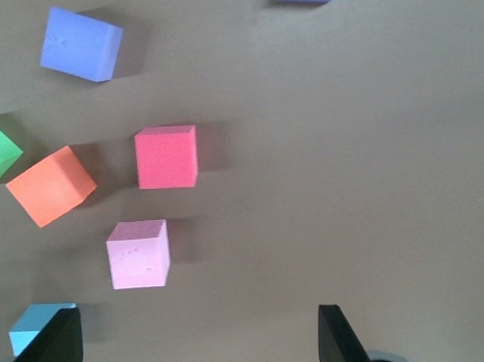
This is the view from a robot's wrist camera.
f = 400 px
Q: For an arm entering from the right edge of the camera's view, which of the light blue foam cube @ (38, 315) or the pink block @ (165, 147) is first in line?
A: the pink block
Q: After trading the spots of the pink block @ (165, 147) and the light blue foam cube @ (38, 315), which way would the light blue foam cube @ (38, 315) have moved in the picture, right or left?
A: right
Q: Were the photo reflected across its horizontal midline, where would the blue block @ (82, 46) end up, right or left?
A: left
